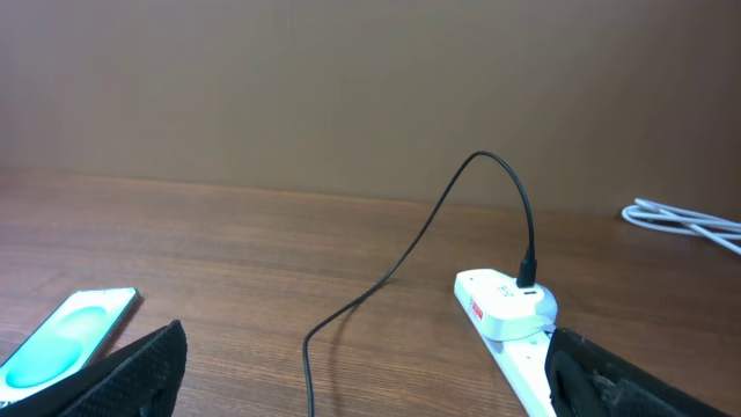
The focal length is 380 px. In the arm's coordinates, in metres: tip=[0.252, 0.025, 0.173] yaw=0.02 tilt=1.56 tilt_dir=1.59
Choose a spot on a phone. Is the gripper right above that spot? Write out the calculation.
Phone: at (65, 342)
Going straight down, the gripper lands: below the picture
Gap right in the picture ≈ -0.262 m
Gap up in the picture ≈ 0.171 m
Picture right, in the arm's axes = (cos(yaw), sin(yaw)) = (cos(0.02), sin(0.02)) = (1.000, 0.020)
Picture up, in the arm's axes = (-sin(yaw), cos(yaw)) = (-0.020, 1.000)
Move = gap right * picture right + gap up * picture up = -0.262 * (1.000, 0.020) + 0.171 * (-0.020, 1.000) = (-0.265, 0.166) m
New position = tip + move = (0.252, 0.025) + (-0.265, 0.166) = (-0.013, 0.191) m
Distance to move = sqrt((-0.265)^2 + 0.166^2) = 0.313 m
Lined up (within 0.02 m)? 0.313 >= 0.02, so no
